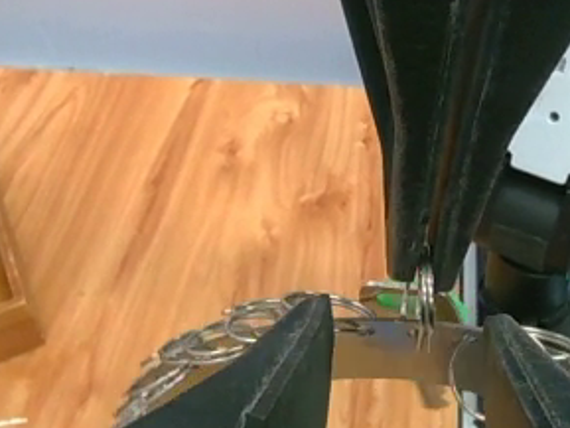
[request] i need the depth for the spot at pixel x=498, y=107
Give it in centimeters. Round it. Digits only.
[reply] 13
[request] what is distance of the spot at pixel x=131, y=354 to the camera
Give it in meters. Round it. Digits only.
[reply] 0.56
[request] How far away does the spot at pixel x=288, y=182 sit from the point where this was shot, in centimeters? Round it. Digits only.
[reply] 66
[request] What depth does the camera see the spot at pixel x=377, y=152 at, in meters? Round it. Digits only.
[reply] 0.68
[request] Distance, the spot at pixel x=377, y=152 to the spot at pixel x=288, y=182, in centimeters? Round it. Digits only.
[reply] 9
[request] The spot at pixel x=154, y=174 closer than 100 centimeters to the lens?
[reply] Yes.
